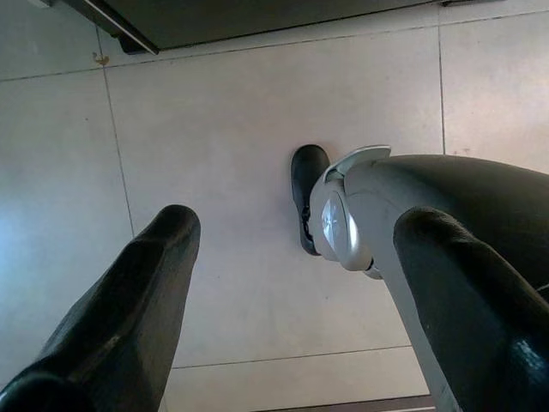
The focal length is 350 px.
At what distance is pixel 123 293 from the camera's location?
0.062m

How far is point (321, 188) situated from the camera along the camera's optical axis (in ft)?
1.355

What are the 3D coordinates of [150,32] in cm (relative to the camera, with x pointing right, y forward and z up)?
(-17.2, 47.2, 23.5)

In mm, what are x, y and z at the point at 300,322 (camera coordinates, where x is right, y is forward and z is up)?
(43, 653, -218)

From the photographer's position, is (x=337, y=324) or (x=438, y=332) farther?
(x=337, y=324)

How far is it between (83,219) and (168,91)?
27.6 centimetres

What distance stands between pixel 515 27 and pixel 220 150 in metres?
0.533

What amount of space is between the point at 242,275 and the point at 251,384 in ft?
0.728

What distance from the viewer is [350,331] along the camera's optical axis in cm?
65.5

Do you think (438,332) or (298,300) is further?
(298,300)

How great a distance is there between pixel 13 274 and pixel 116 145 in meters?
0.316

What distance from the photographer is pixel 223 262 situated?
0.639 meters

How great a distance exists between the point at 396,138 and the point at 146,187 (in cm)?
44.4

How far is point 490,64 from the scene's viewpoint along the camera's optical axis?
0.584 m

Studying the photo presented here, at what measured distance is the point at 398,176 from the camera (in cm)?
19.0

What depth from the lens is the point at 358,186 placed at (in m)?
0.250

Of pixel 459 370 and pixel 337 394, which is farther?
pixel 337 394

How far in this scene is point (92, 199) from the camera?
2.038 feet

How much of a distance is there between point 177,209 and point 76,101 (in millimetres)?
614

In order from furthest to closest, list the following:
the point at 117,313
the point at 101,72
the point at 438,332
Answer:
the point at 101,72 → the point at 438,332 → the point at 117,313

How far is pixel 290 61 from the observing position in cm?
57.7

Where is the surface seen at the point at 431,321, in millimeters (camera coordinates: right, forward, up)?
(38, 86, -29)

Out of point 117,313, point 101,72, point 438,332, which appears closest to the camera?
point 117,313
